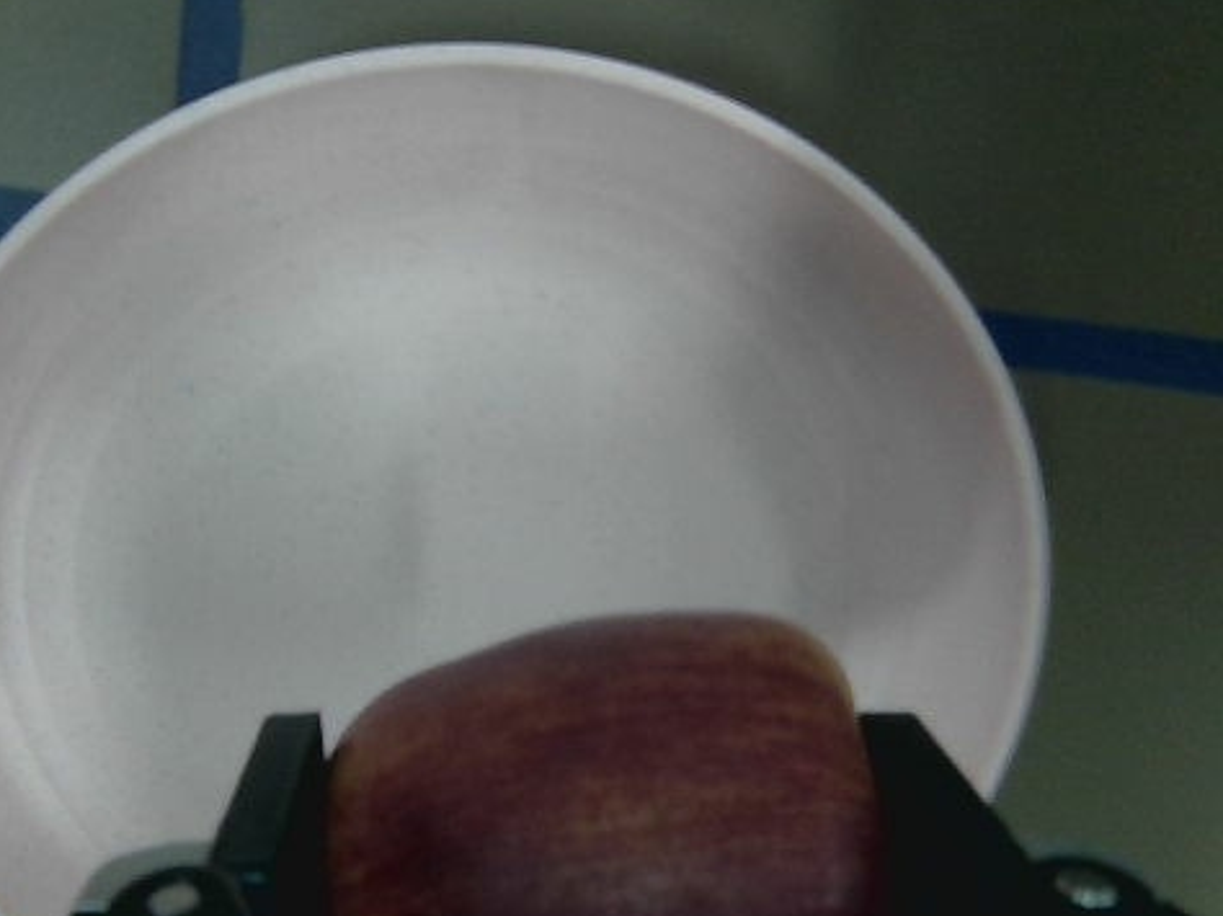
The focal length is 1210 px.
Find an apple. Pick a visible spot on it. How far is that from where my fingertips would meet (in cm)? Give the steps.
Where the fingertips would meet: at (590, 789), depth ≈ 15.9 cm
Apple: at (605, 906), depth ≈ 11.9 cm
Ahead = object depth − fingertip depth = 11.9 − 15.9 = -4.0 cm
Right of the fingertips ≈ -0.1 cm
Down from the fingertips ≈ 0.2 cm
Distance = √(ahead² + right² + down²) = √((-4.0)² + (-0.1)² + 0.2²) = 4.0 cm
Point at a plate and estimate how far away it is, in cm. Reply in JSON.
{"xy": [416, 357], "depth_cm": 19.4}
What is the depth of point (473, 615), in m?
0.209
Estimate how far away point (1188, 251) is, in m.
0.195
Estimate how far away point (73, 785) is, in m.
0.207
